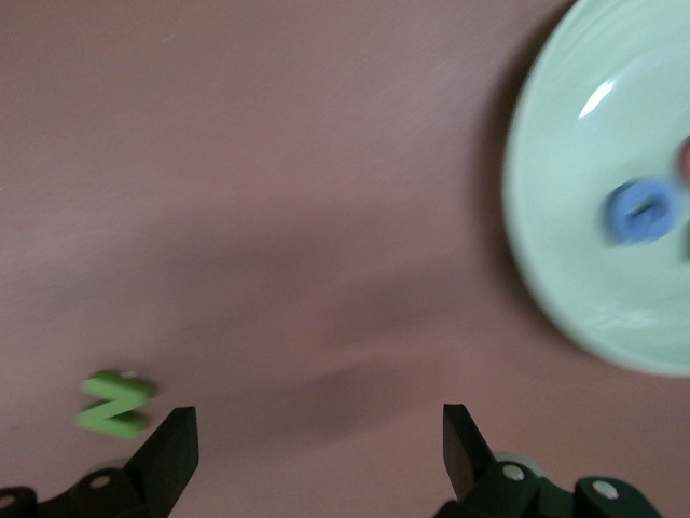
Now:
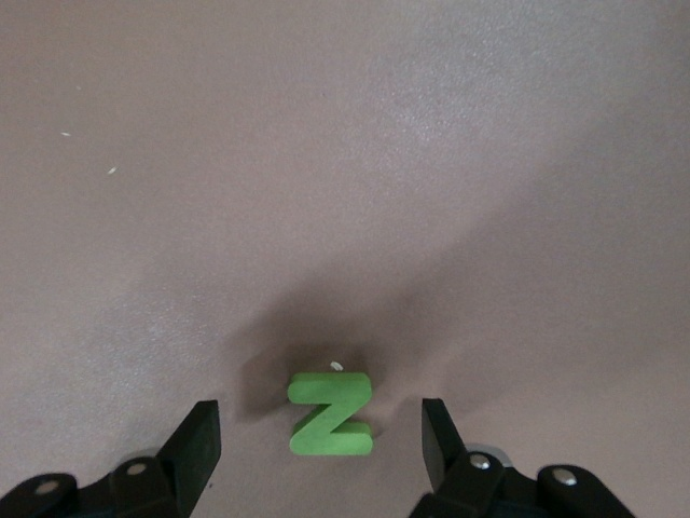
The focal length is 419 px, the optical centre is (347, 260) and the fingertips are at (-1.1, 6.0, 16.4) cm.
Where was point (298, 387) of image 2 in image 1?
[92, 383]
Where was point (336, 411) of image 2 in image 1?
[116, 405]
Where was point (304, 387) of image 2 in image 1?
[97, 384]
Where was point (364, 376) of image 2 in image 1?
[146, 387]
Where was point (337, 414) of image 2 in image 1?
[117, 407]
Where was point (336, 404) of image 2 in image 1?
[118, 400]
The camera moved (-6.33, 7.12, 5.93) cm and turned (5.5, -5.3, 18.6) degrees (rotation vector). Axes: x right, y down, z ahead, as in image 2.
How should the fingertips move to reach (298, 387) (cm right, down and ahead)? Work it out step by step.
Match in image 1: (92, 383)
Lens distortion: small
Corrected for the turn = (92, 383) rotated by (-5.5, 5.3, -18.6) degrees = (190, 490)
Parallax in x = 190 - 298 = -108 px
Pixels from centre = 190 - 347 = -157 px
Depth = (focal length * move right - pixels from centre * move ahead) / parallax = (419 * (-6.33) - (-157) * 5.93) / (-108) = (-2652.27 - (-931.01)) / (-108) = -1721.26 / (-108) = 15.9 cm
Right of the camera = (x - centre x) * depth / focal length = (298 - 347) * 15.9 / 419 = -1.9 cm
Down from the camera = (y - centre y) * depth / focal length = (387 - 260) * 15.9 / 419 = 4.8 cm
Offset = (right, down, depth) - fingertips = (-1.9, 4.8, 15.9) - (-1.1, 6.0, 16.4) = (-0.8, -1.2, -0.5) cm
Between the fingers? maybe
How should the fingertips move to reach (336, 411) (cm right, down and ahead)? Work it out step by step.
Match in image 1: (116, 405)
Lens distortion: small
Corrected for the turn = (116, 405) rotated by (-5.5, 5.3, -18.6) degrees = (218, 506)
Parallax in x = 218 - 336 = -118 px
Pixels from centre = 218 - 347 = -129 px
Depth = (focal length * move right - pixels from centre * move ahead) / parallax = (419 * (-6.33) - (-129) * 5.93) / (-118) = (-2652.27 - (-764.97)) / (-118) = -1887.3 / (-118) = 16.0 cm
Right of the camera = (x - centre x) * depth / focal length = (336 - 347) * 16.0 / 419 = -0.4 cm
Down from the camera = (y - centre y) * depth / focal length = (411 - 260) * 16.0 / 419 = 5.8 cm
Offset = (right, down, depth) - fingertips = (-0.4, 5.8, 16.0) - (-1.1, 6.0, 16.4) = (0.7, -0.2, -0.4) cm
Between the fingers? yes
